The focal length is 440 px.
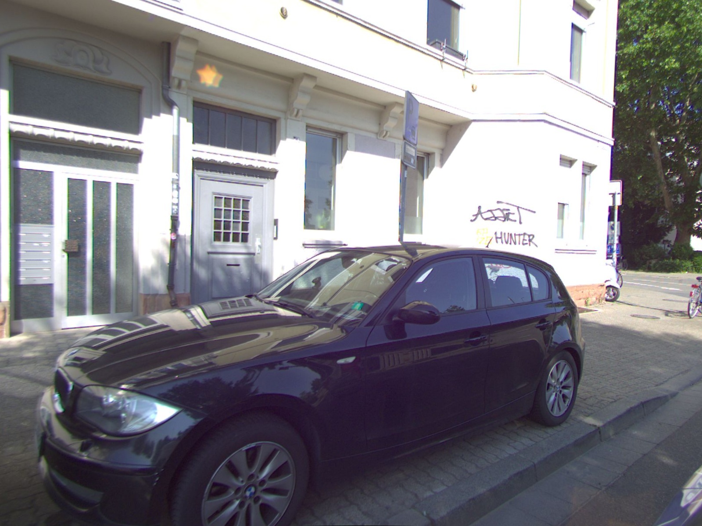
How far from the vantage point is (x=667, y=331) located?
7.95m

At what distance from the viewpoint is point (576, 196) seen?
10.6 m

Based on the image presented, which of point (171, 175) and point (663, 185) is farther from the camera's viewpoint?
point (663, 185)

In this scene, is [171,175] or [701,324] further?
[701,324]

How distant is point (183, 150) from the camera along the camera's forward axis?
6.58m

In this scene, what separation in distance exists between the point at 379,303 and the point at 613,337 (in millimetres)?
5335

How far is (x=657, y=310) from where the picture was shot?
10.2 m

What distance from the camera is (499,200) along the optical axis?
31.0 feet

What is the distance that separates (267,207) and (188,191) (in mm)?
1438

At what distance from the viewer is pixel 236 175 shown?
7.32 meters

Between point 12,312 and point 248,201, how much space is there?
11.7 ft

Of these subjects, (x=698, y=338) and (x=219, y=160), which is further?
(x=698, y=338)

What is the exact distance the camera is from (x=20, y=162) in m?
5.58

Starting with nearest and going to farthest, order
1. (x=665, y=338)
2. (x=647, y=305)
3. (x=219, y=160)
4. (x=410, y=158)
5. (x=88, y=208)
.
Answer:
1. (x=410, y=158)
2. (x=88, y=208)
3. (x=219, y=160)
4. (x=665, y=338)
5. (x=647, y=305)

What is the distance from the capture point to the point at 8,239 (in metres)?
5.43

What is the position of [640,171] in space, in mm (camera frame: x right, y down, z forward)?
(21035, -6420, 31055)

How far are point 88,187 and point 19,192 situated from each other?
0.85 meters

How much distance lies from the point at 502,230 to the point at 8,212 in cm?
855

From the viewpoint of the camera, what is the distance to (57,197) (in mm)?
5862

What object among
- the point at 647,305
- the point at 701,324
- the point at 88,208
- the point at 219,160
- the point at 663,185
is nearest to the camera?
the point at 88,208

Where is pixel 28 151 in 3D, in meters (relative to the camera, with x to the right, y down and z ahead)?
(-4.13, -1.38, 5.67)

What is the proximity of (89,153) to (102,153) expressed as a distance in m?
0.17

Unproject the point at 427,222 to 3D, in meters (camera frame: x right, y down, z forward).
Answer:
(1.80, -0.91, 10.22)
